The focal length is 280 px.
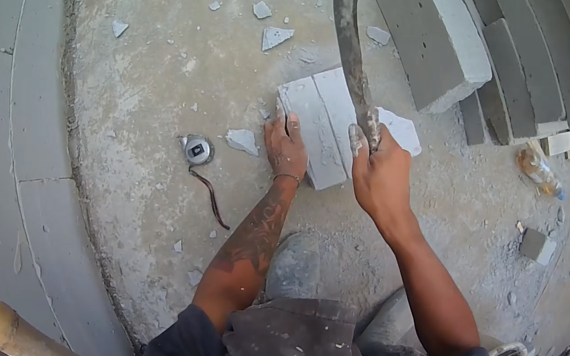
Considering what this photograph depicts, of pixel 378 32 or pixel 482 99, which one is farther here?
pixel 378 32

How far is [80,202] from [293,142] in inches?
20.69

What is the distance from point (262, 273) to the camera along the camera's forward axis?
1.212ft

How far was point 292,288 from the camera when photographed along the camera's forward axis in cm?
50.3

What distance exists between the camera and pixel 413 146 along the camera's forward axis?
47.7 cm

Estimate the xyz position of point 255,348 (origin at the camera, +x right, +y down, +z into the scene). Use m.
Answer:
(-0.021, 0.122, 0.174)

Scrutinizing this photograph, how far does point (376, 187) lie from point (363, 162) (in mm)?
31

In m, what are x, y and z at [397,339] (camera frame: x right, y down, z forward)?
(0.234, 0.331, 0.475)

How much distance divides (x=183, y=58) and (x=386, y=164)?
49.0 cm

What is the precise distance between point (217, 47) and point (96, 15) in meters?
0.407

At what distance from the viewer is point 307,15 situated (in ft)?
1.780

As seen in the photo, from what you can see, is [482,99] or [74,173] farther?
[74,173]

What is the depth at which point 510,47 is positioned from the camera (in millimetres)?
330

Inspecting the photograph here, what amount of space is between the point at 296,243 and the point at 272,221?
135 mm

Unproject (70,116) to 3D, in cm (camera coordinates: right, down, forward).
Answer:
(-53.7, -16.1, 53.7)

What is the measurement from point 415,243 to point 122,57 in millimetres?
703

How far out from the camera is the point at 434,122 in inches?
21.41

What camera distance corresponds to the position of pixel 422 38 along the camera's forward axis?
429mm

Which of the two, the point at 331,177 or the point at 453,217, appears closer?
the point at 331,177

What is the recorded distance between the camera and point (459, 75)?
0.363 m

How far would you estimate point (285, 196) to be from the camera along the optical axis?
17.21 inches
